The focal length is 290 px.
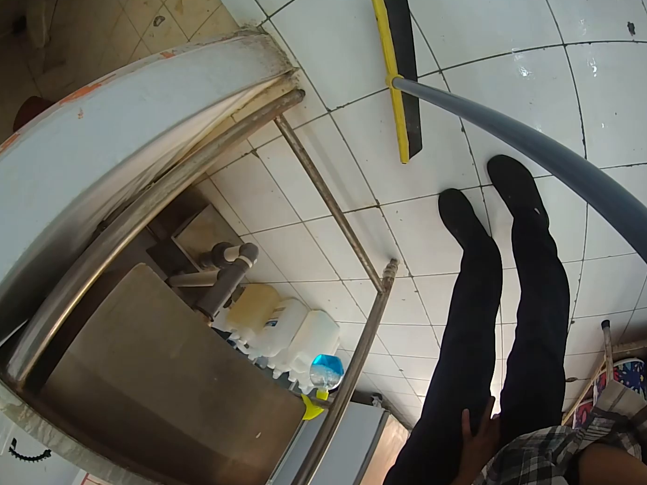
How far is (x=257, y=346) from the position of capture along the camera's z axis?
4.328 ft

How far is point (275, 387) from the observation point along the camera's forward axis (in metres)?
0.529

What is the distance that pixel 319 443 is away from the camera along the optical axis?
0.541 metres

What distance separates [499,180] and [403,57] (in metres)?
0.349

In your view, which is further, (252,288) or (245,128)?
(252,288)

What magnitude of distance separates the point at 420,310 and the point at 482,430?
703mm

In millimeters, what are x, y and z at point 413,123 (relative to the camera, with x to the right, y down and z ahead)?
(195, -258, 563)

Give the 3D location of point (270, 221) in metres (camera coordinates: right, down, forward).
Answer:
(-0.196, -0.077, 1.045)

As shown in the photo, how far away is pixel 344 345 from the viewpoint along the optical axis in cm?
149.9

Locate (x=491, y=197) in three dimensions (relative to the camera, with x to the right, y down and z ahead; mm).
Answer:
(424, -115, 629)

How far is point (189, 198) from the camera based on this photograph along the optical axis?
1.171 meters

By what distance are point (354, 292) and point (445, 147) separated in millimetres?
714

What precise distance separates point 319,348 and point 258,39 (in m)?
1.242

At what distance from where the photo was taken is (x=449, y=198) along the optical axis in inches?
27.02

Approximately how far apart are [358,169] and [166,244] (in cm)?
105.2

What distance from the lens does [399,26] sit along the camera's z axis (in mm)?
425

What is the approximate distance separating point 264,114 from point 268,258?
813mm

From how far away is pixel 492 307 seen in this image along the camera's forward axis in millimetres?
547

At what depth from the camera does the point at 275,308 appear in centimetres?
134.6
